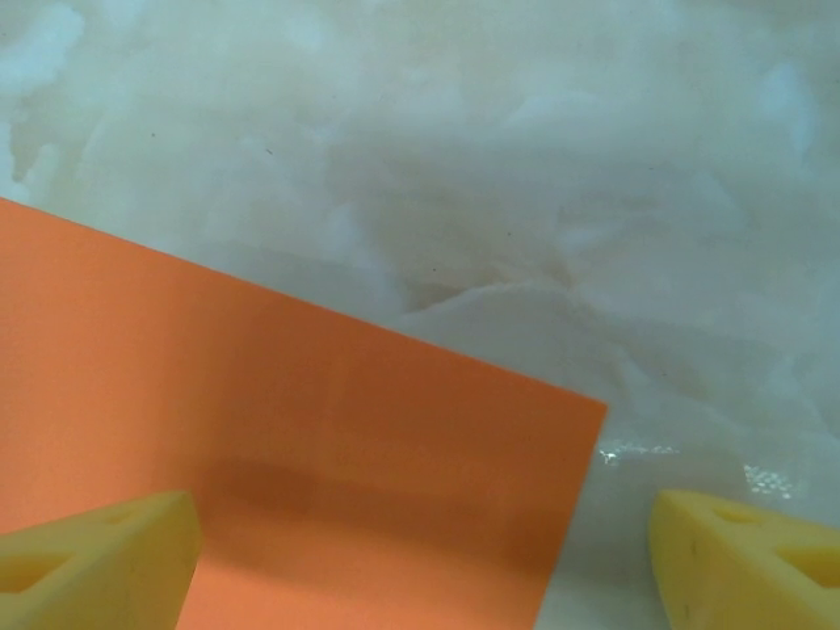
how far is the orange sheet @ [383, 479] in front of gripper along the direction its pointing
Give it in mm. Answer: about 9 mm
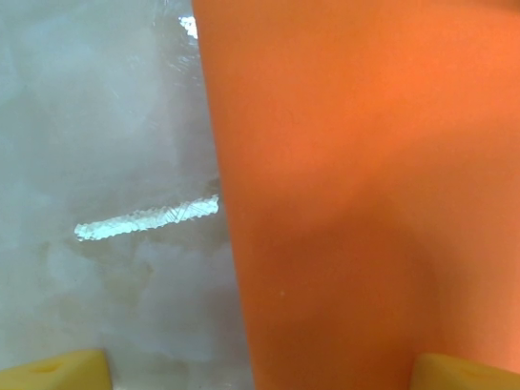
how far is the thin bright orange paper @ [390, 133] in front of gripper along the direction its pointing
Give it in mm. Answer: about 16 mm
